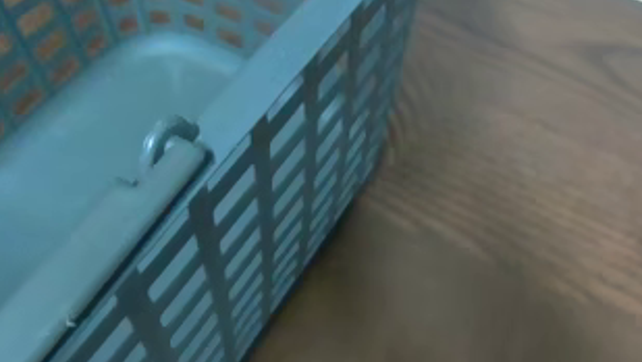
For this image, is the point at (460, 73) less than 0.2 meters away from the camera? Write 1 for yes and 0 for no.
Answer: 0
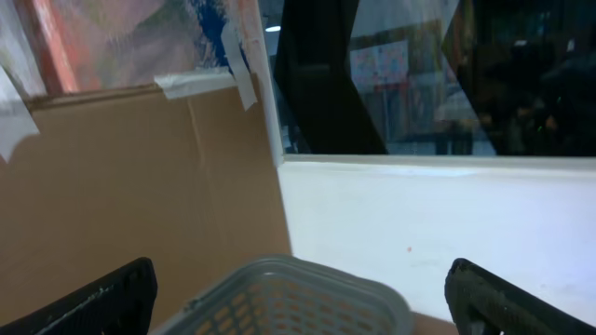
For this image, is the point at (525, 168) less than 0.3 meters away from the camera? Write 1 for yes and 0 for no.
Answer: 0
